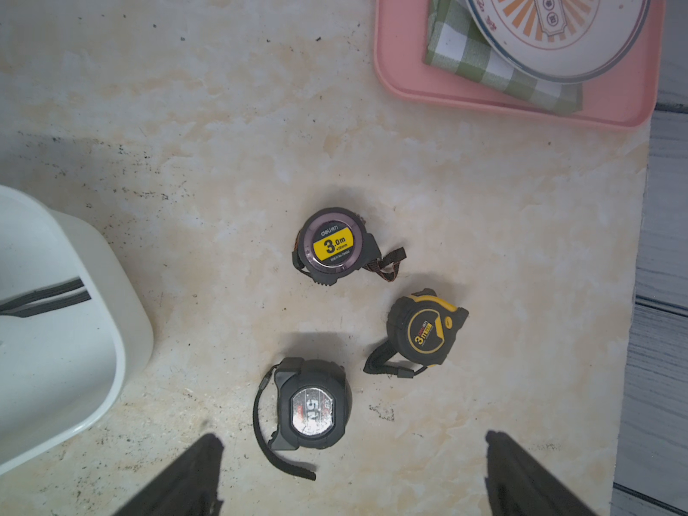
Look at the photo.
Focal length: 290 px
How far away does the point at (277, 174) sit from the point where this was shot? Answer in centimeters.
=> Approx. 27.4cm.
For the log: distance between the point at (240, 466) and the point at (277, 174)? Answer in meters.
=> Approx. 0.260m.
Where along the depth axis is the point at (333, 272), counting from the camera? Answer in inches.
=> Approx. 9.6in.
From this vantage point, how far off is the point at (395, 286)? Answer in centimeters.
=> Approx. 28.6cm.
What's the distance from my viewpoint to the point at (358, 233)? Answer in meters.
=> Approx. 0.244m.
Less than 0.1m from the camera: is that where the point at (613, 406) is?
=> Nope.
